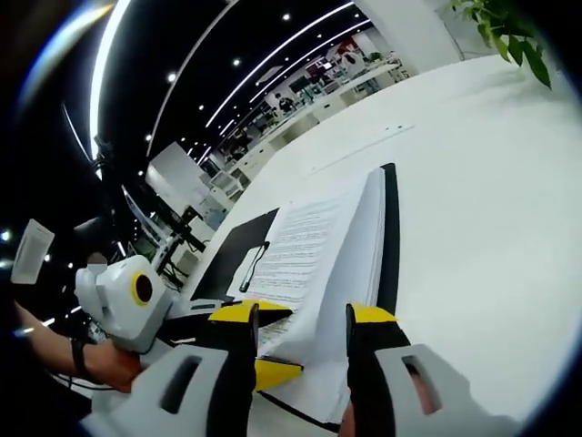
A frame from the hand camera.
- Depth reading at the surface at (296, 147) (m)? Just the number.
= 0.83
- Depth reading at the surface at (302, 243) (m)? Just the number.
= 0.25
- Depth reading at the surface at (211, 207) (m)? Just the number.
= 4.00
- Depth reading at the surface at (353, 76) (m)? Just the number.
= 3.19
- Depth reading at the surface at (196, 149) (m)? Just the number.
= 4.73
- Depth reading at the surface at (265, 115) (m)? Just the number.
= 4.80
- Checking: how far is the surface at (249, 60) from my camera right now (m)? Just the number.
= 3.33
